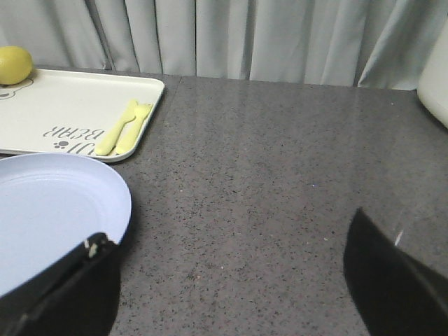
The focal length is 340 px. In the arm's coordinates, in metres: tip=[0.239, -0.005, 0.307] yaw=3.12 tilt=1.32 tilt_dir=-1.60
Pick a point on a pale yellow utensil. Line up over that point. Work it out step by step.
Pale yellow utensil: pixel (103, 148)
Spot straight below the gripper: below the image
Offset right in the image ≈ -0.170 m
Offset up in the image ≈ 0.332 m
Image right, in the arm's axes = (cos(yaw), sin(yaw)) = (cos(3.12), sin(3.12)) = (-1.000, 0.022)
Image up, in the arm's axes = (-sin(yaw), cos(yaw)) = (-0.022, -1.000)
Move = offset right * image right + offset up * image up = -0.170 * (-1.000, 0.022) + 0.332 * (-0.022, -1.000) = (0.163, -0.336) m
Target = tip + move = (0.239, -0.005) + (0.163, -0.336) = (0.402, -0.341) m
Length of the move = sqrt(0.163^2 + (-0.336)^2) = 0.373 m
Lined up before the move (within 0.02 m)? 0.373 >= 0.02, so no
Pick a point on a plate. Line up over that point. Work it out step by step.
Plate: pixel (59, 199)
Spot straight below the gripper: below the image
Offset right in the image ≈ -0.192 m
Offset up in the image ≈ 0.231 m
Image right, in the arm's axes = (cos(yaw), sin(yaw)) = (cos(3.12), sin(3.12)) = (-1.000, 0.022)
Image up, in the arm's axes = (-sin(yaw), cos(yaw)) = (-0.022, -1.000)
Move = offset right * image right + offset up * image up = -0.192 * (-1.000, 0.022) + 0.231 * (-0.022, -1.000) = (0.187, -0.235) m
Target = tip + move = (0.239, -0.005) + (0.187, -0.235) = (0.426, -0.240) m
Length of the move = sqrt(0.187^2 + (-0.235)^2) = 0.300 m
Lined up before the move (within 0.02 m)? 0.300 >= 0.02, so no
